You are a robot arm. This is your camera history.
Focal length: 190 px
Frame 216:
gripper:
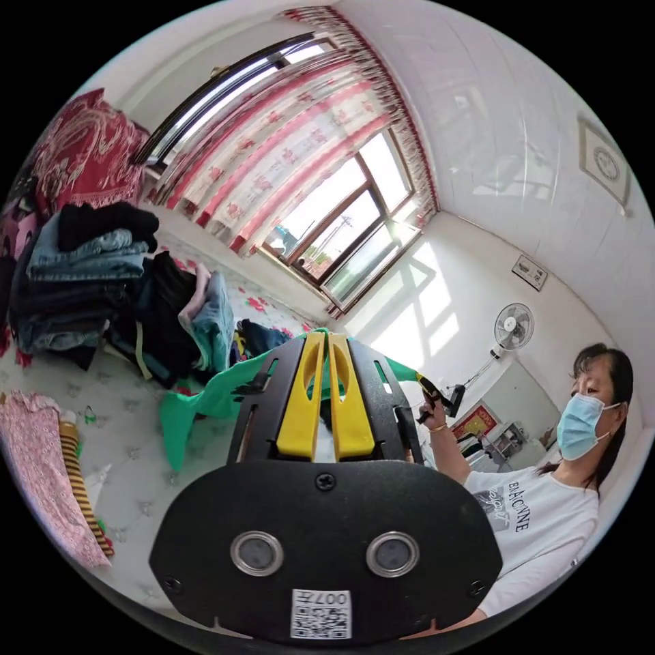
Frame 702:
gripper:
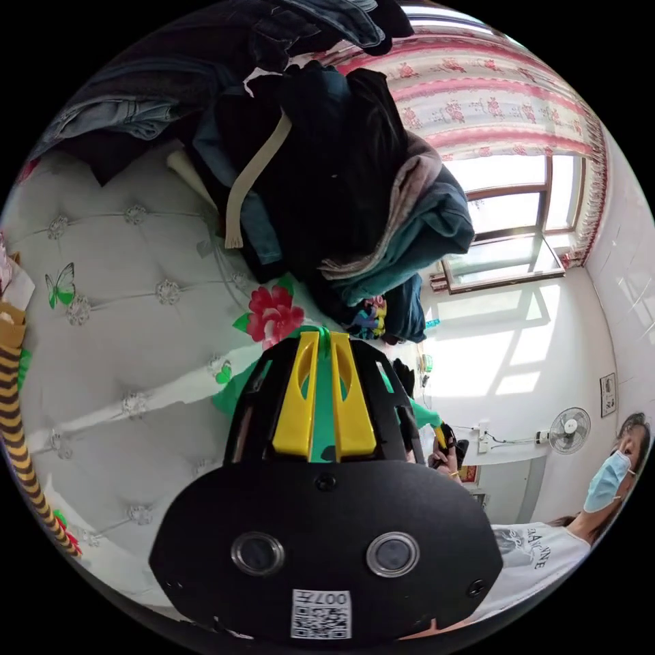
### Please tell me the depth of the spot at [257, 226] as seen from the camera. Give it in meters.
The spot at [257, 226] sits about 0.24 m away.

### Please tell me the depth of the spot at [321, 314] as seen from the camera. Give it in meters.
Close to 0.48 m.

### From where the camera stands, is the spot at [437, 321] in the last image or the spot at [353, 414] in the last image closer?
The spot at [353, 414] in the last image sits closer.

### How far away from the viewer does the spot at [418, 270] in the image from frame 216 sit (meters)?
Looks like 2.44 m.

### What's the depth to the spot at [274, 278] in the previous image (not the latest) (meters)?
It's roughly 2.07 m from the lens.

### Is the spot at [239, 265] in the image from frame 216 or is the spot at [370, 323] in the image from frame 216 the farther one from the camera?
It would be the spot at [370, 323] in the image from frame 216.

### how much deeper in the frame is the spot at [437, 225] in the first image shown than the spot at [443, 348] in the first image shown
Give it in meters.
0.37 m, approximately.

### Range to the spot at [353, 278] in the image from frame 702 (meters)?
Depth: 0.36 m.

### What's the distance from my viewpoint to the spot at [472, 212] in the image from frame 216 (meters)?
Somewhere near 1.91 m.

